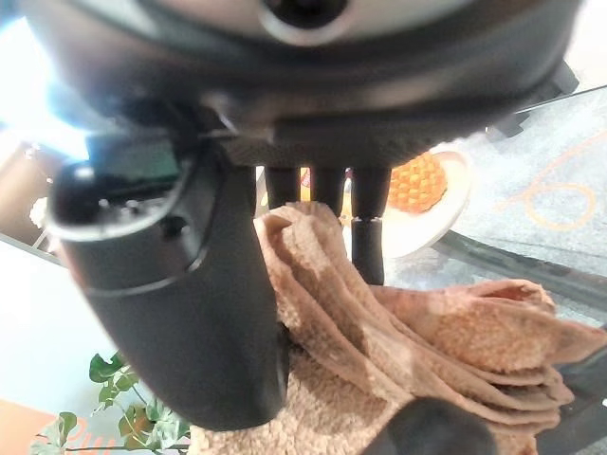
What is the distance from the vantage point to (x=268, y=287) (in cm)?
7.2

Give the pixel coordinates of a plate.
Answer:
(446, 213)

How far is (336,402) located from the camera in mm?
87

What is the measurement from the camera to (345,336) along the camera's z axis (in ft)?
0.28

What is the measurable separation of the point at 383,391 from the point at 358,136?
2.88 inches

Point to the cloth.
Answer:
(417,352)

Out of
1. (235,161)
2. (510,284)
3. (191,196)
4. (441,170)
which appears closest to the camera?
(191,196)

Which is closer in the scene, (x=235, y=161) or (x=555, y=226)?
(x=235, y=161)

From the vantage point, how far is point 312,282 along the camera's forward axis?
8.7cm

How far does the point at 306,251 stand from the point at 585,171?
0.72 meters

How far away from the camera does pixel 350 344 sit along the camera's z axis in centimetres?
8.4

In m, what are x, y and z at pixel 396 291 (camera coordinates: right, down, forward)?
(0.034, 0.020, 0.103)

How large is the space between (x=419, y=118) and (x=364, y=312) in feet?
0.19

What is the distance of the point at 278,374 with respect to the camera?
0.254 feet

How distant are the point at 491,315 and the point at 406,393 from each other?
0.04 m

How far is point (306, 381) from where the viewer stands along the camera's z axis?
89mm

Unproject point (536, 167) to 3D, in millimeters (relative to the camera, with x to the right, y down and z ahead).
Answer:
(504, -147, 618)

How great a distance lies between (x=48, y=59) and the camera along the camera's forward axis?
0.136ft

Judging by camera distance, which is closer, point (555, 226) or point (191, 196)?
point (191, 196)
